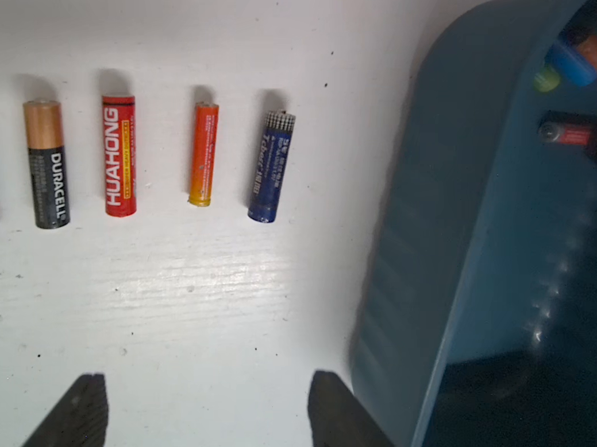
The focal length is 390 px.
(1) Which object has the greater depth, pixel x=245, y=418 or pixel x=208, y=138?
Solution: Pixel x=245, y=418.
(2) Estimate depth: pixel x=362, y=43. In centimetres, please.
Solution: 17.9 centimeters.
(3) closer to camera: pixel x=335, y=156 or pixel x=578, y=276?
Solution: Pixel x=335, y=156.
